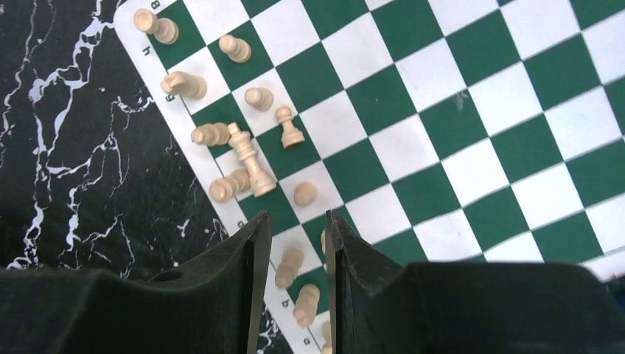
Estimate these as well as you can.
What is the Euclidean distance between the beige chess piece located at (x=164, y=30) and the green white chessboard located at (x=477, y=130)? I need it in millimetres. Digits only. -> 226
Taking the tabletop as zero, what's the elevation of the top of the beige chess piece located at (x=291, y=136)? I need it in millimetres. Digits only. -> 15
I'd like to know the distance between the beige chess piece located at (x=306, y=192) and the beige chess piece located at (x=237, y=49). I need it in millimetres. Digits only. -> 107
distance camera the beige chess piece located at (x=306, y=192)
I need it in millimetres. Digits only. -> 232
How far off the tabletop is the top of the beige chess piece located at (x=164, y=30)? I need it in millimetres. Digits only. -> 32
